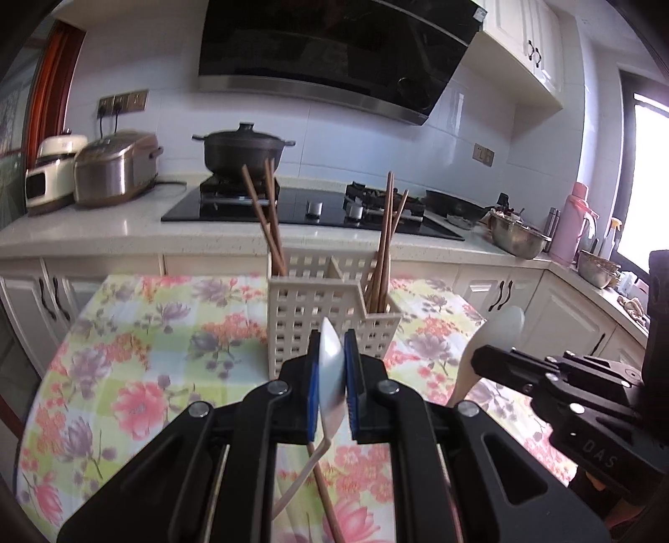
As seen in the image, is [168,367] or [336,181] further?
[336,181]

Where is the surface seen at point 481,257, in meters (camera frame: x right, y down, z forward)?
(0.422, -0.050, 0.653)

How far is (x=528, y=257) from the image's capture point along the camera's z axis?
0.715 m

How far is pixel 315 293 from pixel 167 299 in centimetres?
31.6

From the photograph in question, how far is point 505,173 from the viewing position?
1262mm

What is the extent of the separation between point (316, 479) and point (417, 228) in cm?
66.4

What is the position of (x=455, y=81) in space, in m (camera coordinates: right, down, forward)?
(0.614, -0.973, 0.918)

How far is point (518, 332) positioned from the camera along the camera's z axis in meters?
0.117

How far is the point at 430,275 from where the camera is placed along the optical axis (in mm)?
647

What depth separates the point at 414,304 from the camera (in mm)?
518

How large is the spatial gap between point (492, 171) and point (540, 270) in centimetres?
70.4

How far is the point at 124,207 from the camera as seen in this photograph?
0.513 m

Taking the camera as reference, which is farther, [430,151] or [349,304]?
[430,151]

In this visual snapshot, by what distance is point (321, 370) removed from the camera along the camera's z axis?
3.82 inches

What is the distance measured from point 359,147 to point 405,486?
1.130 metres

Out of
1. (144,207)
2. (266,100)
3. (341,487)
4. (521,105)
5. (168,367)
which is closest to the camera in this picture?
(341,487)

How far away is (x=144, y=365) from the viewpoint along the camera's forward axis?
256 mm

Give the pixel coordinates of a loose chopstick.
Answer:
(328,501)
